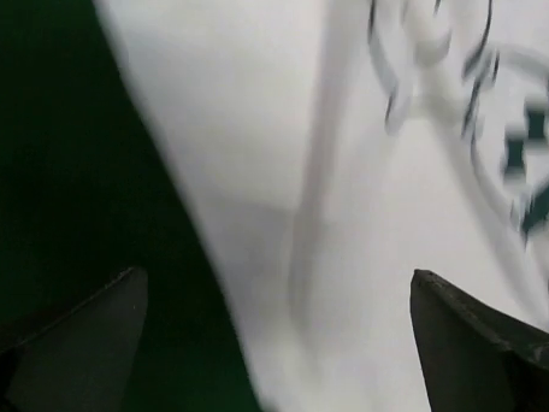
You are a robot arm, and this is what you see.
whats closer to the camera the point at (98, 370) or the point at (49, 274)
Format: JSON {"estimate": "point at (98, 370)"}
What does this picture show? A blurry close-up of creased white fabric with a printed design beside a dark green area, with two dark gripper fingers at the bottom.
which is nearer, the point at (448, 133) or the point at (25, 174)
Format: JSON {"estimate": "point at (25, 174)"}
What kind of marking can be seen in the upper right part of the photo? There is a blurry printed design of dark grey lines with dark green check-like patches.
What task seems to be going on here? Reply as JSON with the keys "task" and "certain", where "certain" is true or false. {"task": "handling or folding a piece of white fabric with a gripper", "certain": false}
